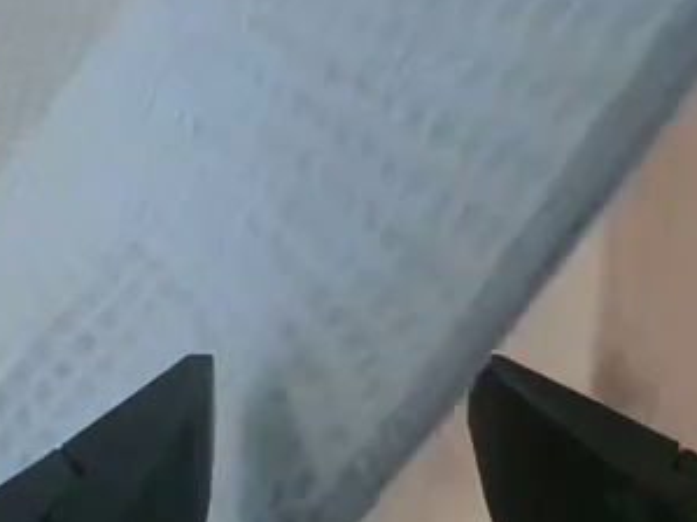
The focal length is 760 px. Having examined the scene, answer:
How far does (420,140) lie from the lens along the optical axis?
0.405 feet

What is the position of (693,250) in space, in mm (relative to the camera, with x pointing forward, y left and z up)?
(259, -113, 4)

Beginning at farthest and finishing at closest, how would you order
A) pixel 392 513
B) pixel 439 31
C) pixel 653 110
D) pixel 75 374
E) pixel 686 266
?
1. pixel 686 266
2. pixel 392 513
3. pixel 75 374
4. pixel 439 31
5. pixel 653 110

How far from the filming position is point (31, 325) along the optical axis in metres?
0.178

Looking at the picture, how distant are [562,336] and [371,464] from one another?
144 mm

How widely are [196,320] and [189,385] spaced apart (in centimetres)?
5.5

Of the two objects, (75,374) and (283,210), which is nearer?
(283,210)

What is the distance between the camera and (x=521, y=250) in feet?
0.356

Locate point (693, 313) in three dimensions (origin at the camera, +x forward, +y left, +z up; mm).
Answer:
(248, -108, -16)

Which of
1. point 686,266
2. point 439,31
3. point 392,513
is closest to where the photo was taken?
point 439,31

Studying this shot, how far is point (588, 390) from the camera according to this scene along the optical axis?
23.1cm

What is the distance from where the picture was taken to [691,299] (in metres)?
0.250

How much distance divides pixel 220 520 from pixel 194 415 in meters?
0.044

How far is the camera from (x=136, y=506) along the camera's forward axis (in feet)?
0.210

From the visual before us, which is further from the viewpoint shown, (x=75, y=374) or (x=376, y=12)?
(x=75, y=374)

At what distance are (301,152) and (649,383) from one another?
14.9 cm

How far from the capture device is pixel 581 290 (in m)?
0.247

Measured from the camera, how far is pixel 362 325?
4.66 inches

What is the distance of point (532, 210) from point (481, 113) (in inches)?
0.74

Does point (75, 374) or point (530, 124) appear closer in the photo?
point (530, 124)

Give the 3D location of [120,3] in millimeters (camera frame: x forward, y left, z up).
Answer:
(285, 90, 101)

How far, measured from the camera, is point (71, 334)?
0.168m

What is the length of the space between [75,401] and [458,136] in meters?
0.100
